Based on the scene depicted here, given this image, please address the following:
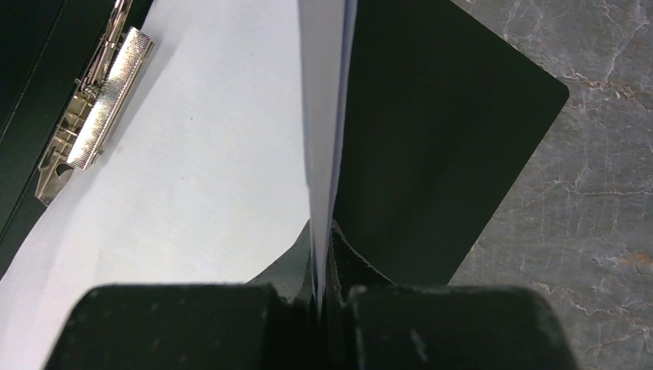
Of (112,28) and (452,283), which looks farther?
(452,283)

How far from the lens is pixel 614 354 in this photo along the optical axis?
228 millimetres

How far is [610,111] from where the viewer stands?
0.648 feet

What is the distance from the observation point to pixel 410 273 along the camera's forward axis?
0.20 metres

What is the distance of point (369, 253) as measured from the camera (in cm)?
19.7

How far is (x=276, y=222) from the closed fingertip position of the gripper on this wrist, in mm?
47

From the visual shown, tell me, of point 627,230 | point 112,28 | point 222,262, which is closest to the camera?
point 112,28

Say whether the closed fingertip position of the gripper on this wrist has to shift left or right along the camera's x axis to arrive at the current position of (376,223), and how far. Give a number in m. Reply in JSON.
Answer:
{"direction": "right", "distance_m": 0.032}

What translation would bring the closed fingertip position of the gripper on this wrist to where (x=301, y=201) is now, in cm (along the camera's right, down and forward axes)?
(-1.2, -0.9, 3.9)

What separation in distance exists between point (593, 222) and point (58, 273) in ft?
1.05

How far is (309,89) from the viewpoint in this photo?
182mm

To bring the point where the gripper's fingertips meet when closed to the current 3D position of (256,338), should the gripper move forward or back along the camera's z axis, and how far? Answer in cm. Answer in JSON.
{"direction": "back", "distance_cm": 11.8}

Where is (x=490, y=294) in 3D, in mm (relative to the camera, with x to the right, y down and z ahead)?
(17, 11, 33)

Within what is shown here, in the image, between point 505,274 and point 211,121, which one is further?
point 505,274

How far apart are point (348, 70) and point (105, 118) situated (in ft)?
0.42

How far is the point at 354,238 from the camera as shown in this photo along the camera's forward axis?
19.5 centimetres

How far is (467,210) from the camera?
0.20 metres

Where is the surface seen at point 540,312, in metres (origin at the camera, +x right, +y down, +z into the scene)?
(0.021, 0.012, 0.032)

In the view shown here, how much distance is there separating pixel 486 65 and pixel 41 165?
245 millimetres

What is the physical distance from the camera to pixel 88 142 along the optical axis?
6.55 inches

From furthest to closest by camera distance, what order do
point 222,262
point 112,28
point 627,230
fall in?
point 627,230
point 222,262
point 112,28

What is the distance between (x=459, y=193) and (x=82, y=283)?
0.22 meters

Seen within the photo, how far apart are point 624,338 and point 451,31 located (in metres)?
0.24

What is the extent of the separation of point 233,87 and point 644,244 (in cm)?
27.5

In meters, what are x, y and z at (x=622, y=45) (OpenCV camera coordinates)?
(0.173, -0.082, 0.191)

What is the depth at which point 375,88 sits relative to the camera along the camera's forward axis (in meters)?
0.18
